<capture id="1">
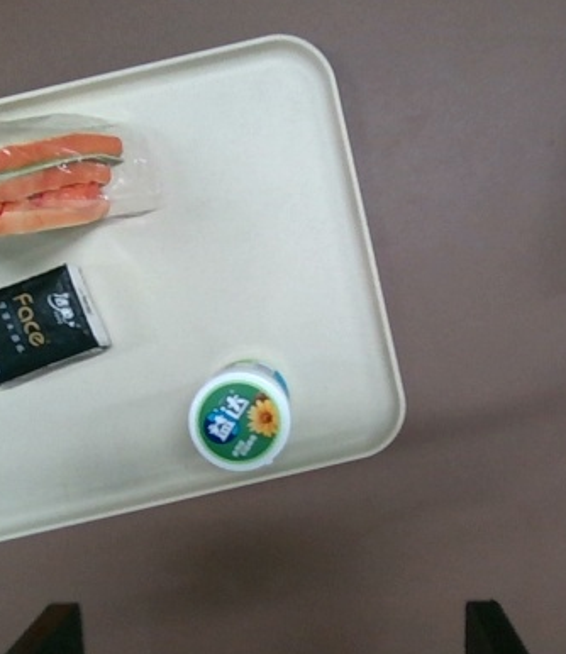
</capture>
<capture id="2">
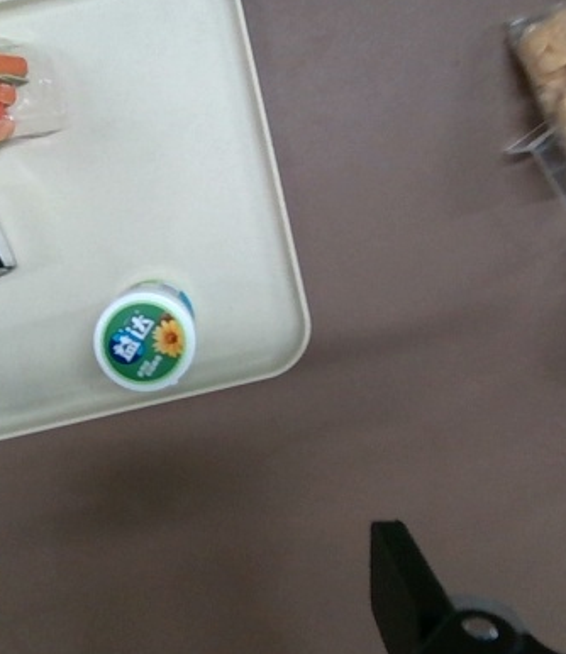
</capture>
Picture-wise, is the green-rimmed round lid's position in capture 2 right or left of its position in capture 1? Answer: left
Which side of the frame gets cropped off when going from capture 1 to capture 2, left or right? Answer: left
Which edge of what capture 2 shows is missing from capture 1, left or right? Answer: right
